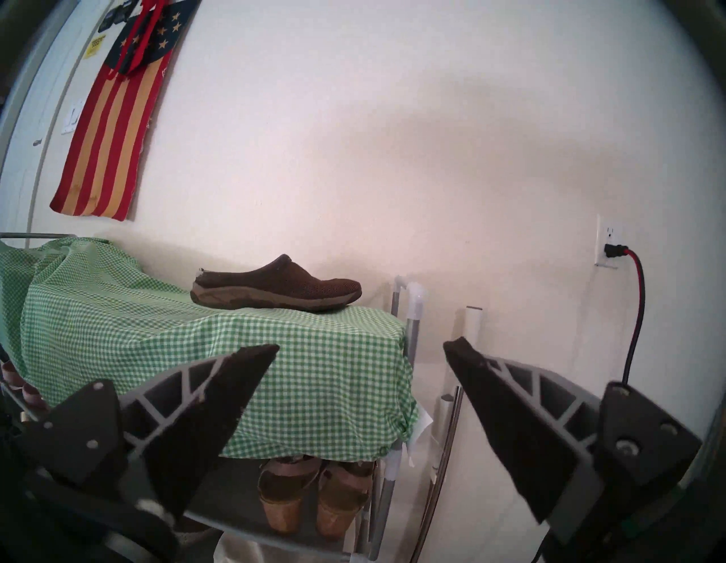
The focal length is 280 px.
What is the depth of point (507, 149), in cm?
55.3
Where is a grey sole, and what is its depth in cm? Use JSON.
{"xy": [230, 296], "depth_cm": 37.2}
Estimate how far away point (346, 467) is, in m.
0.334
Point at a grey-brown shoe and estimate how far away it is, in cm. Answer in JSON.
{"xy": [281, 284], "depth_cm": 39.8}
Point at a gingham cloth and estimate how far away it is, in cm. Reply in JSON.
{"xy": [102, 321], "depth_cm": 25.3}
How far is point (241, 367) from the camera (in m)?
0.088
